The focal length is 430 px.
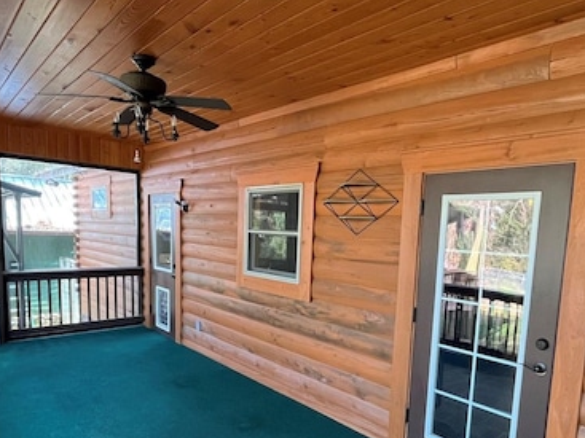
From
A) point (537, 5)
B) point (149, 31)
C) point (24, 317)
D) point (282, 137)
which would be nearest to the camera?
point (537, 5)

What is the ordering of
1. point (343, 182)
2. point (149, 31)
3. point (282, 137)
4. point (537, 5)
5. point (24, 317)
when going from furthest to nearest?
point (24, 317), point (282, 137), point (343, 182), point (149, 31), point (537, 5)

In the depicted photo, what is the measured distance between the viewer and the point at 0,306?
18.0ft

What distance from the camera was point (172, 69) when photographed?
10.9ft

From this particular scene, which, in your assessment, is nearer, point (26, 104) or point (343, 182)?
point (343, 182)

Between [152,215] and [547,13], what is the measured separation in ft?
18.1

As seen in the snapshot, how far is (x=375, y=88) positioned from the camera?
10.9 ft

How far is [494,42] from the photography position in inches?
102

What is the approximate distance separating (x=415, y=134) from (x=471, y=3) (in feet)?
3.10

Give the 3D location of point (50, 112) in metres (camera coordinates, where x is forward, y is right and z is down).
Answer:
(4.96, -2.55, -1.07)

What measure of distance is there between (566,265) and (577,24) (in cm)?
120

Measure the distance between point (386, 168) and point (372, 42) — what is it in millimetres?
863

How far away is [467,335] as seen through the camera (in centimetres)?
263

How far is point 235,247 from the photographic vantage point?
4.80 m

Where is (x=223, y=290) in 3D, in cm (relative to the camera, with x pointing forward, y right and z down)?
(494, -77, 85)

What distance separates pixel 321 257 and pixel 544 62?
2056 millimetres

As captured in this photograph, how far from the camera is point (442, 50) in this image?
2.75m

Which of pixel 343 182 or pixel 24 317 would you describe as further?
pixel 24 317

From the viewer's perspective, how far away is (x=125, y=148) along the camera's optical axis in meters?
6.46

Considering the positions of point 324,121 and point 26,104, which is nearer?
point 324,121

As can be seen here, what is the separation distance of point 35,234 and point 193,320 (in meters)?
5.64

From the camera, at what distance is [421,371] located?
285 centimetres

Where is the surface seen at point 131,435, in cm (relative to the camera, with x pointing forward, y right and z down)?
(314, -121, 165)
